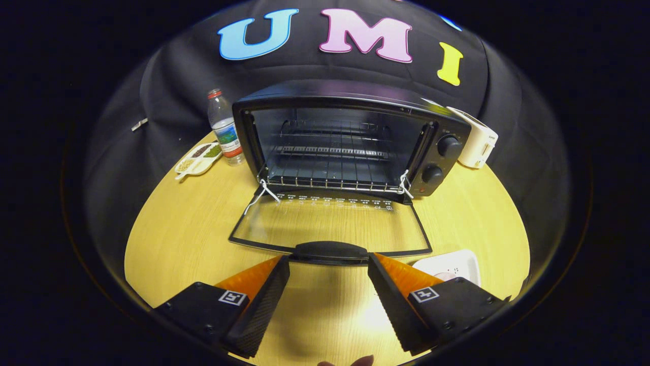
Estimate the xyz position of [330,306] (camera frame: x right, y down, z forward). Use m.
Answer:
(0.001, 0.182, 0.157)

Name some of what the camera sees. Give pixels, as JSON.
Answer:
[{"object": "door handle", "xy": [330, 251]}, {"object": "white plate", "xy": [457, 264]}]

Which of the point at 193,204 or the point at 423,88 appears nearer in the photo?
the point at 193,204

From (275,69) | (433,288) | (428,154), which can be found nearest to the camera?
(433,288)

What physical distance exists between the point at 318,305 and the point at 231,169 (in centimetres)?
41.3

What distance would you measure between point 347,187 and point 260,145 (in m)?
0.164

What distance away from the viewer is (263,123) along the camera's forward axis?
9.11 inches

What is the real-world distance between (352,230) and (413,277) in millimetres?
173

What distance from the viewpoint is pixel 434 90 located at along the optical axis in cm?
50.8

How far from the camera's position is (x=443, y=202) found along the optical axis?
307mm

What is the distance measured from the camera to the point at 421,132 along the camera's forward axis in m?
0.191

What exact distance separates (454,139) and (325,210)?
0.256m

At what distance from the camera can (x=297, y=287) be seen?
0.589 ft

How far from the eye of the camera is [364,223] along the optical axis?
0.884 ft

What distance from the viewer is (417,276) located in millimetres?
88

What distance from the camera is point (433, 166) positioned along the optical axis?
222mm

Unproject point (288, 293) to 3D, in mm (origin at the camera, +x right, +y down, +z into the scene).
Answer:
(-56, 167, 172)

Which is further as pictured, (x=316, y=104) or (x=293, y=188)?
(x=293, y=188)
